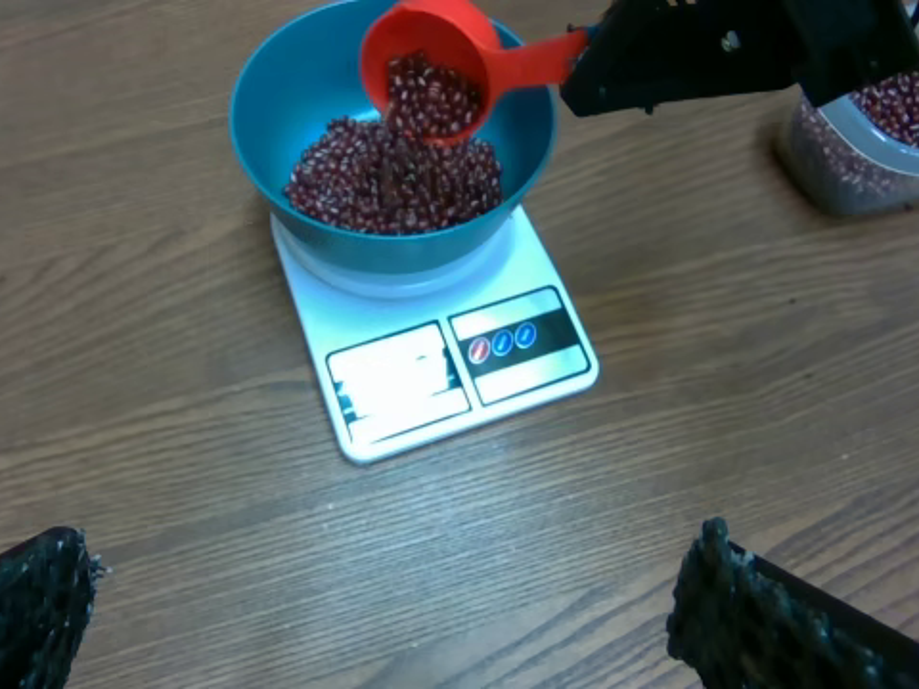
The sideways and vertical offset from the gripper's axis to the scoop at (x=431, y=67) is 1.6 cm right and 6.2 cm up.
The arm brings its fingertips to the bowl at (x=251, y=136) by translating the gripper 7.7 cm left, 2.7 cm up and 27.7 cm forward.
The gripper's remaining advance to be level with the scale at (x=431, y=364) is 23.7 cm.
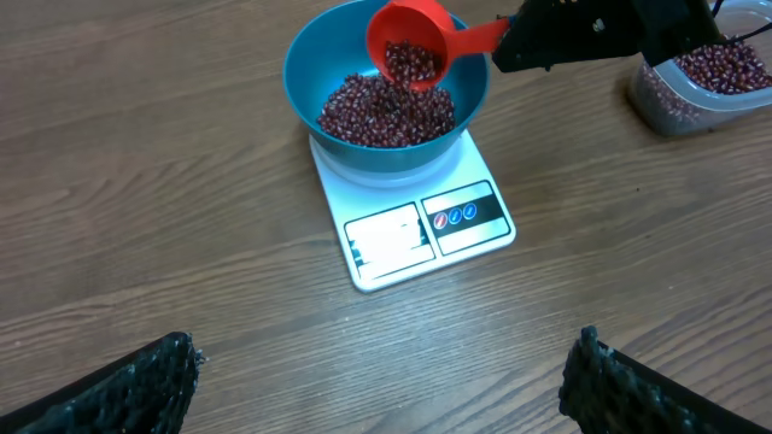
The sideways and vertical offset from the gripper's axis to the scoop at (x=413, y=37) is 1.8 cm right and 6.5 cm up.
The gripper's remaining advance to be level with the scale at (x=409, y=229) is 23.7 cm.
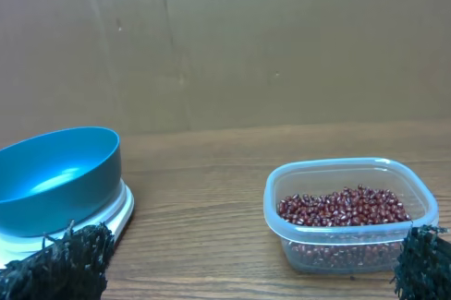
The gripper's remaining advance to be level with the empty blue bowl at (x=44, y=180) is 26.9 cm.
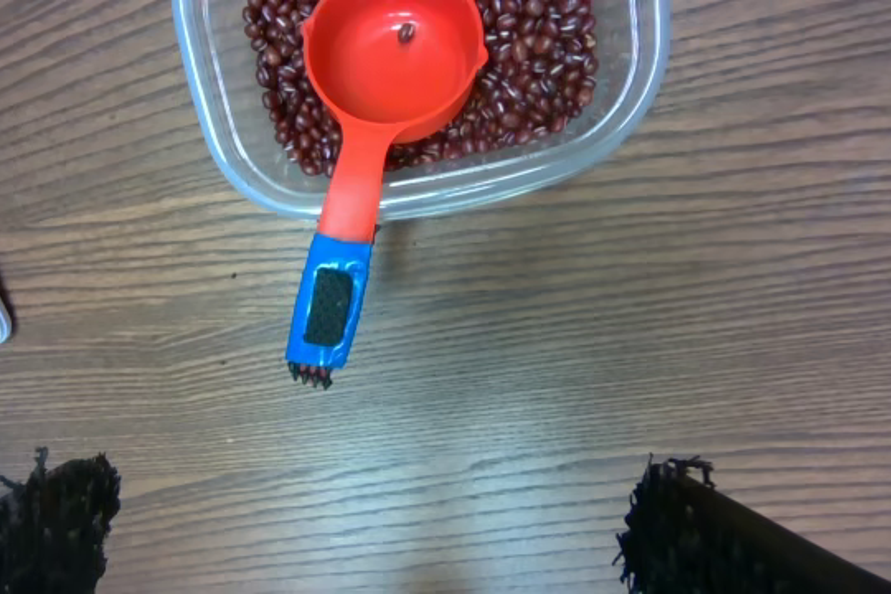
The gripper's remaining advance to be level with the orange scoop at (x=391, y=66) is 14.3 cm.
